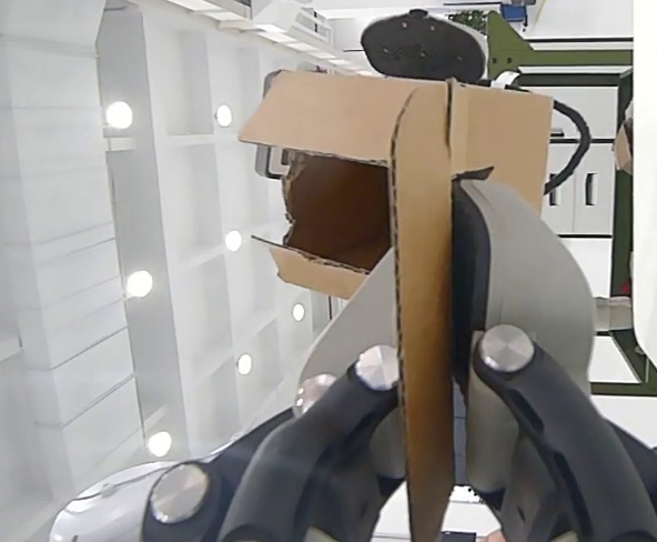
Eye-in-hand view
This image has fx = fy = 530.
The camera's distance to the point at 168,7 comes out to 14.3 feet.
A straight line from the point at 40,359 to the point at 9,170 would be 4.3 feet long.
The distance from the point at 141,179 to the point at 168,7 is 4.5 feet.
In camera coordinates, the point at 199,129 has a depth of 16.1 feet.
Measured from the camera, the point at 239,297 is 17.6 feet away.
The range from the camera to the point at 40,359 is 14.0 feet.
